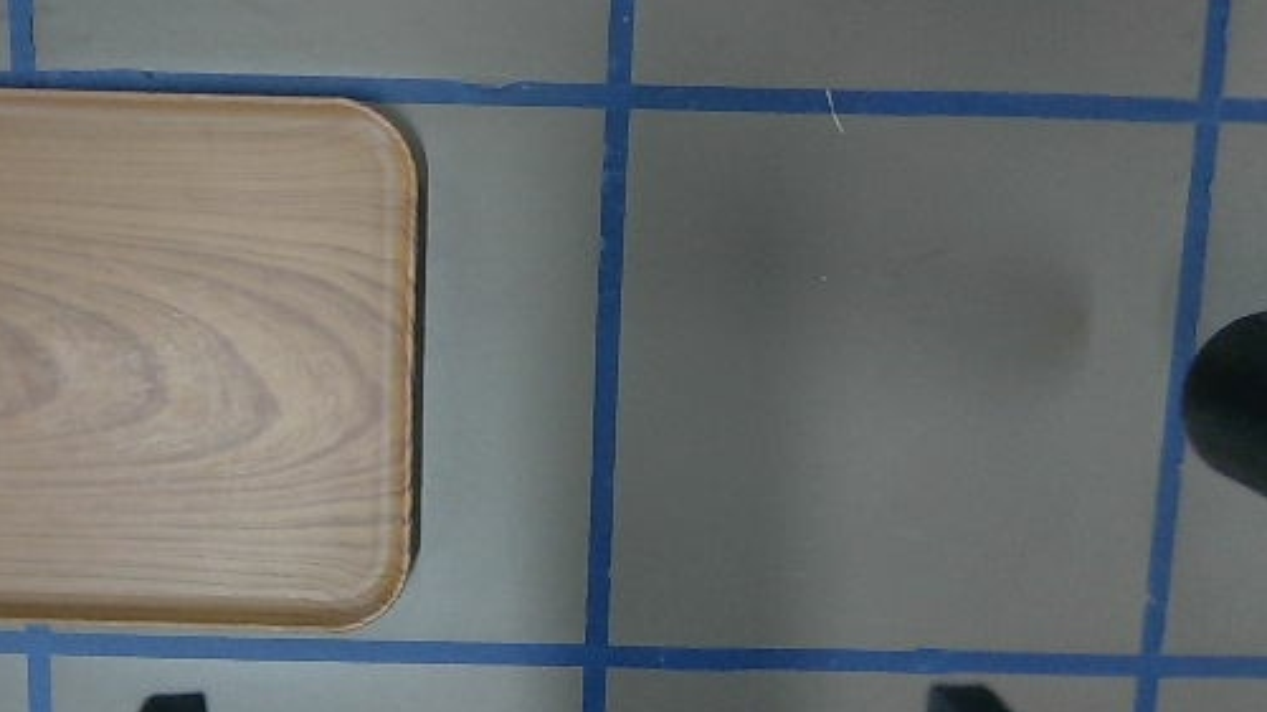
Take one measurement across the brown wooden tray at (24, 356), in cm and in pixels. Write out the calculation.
Physical size: about 22.4 cm
Edge pixels: (28, 617), (43, 93)
Apparent size = sqrt((43 - 28)^2 + (617 - 93)^2) = 524 px
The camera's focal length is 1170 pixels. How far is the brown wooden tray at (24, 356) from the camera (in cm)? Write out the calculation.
Depth = focal length * physical size / apparent size = 1170 * 22.4 / 524 = 50.0 cm
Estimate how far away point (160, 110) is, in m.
0.482
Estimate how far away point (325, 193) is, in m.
0.485
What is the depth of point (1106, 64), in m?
0.480
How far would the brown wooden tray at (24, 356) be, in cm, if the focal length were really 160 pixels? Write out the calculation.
Depth = focal length * physical size / apparent size = 160 * 22.4 / 524 = 6.8 cm
